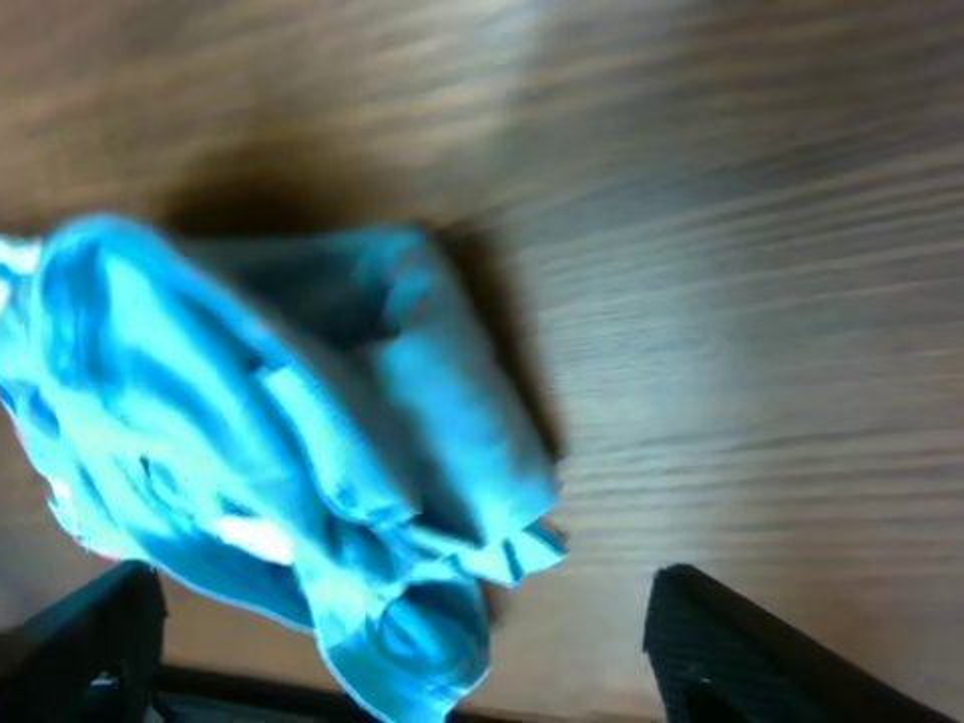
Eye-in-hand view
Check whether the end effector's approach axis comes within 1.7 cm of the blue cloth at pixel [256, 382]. no
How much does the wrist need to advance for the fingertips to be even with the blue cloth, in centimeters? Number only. 7.6
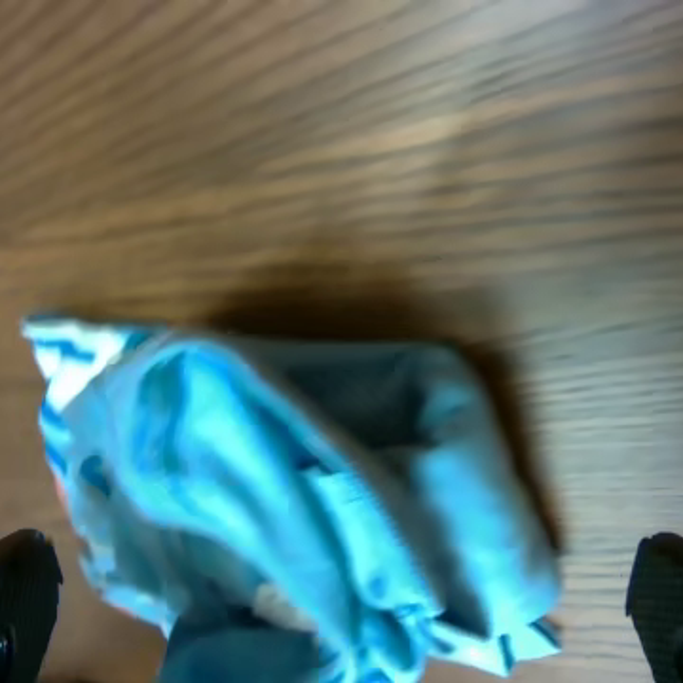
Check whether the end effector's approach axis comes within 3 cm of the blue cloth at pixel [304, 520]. no
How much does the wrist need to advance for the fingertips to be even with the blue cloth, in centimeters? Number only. 6.9
